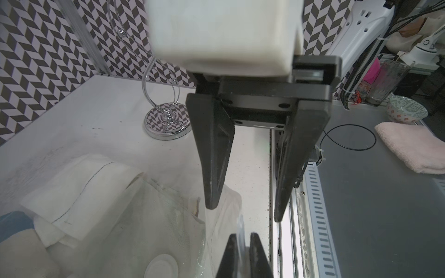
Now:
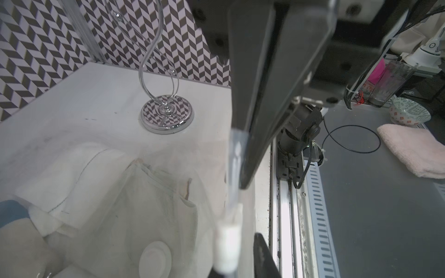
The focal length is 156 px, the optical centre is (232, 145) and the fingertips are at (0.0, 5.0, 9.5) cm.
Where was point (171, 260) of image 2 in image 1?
[177, 271]
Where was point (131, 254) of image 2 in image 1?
[137, 266]
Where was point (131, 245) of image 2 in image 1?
[137, 257]
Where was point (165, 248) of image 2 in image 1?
[172, 260]
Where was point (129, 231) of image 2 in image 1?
[135, 244]
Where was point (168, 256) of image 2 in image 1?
[174, 267]
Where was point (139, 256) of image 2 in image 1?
[145, 268]
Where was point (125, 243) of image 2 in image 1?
[131, 255]
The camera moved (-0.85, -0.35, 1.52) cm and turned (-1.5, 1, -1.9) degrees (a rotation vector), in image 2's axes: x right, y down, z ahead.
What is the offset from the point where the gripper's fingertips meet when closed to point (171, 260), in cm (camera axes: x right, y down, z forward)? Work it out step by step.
In image 1: (177, 271)
Lens distortion: small
With the camera's turn undone = (177, 271) rotated by (1.5, -1, 1.9) degrees = (171, 263)
Shift in y = 263 − 260 = 3 px, too small to triangulate
Estimated depth ≈ 26.5 cm
Right of the camera ≈ -10.5 cm
Down from the camera ≈ 18.3 cm
From the fingertips = (right, down, depth) − fingertips = (-10.5, 18.3, 26.5) − (0.0, 5.0, 9.5) = (-10.5, 13.3, 17.0) cm
Between the fingers? no
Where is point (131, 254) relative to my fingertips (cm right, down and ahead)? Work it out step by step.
In image 1: (137, 266)
Lens distortion: small
With the camera's turn undone = (137, 266) rotated by (1.5, -1, 1.9) degrees = (131, 258)
Shift in y = 258 − 254 = 4 px, too small to triangulate
Estimated depth ≈ 25.9 cm
Right of the camera ≈ -16.8 cm
Down from the camera ≈ 17.0 cm
From the fingertips = (right, down, depth) − fingertips = (-16.8, 17.0, 25.9) − (0.0, 5.0, 9.5) = (-16.8, 12.0, 16.4) cm
Between the fingers? no
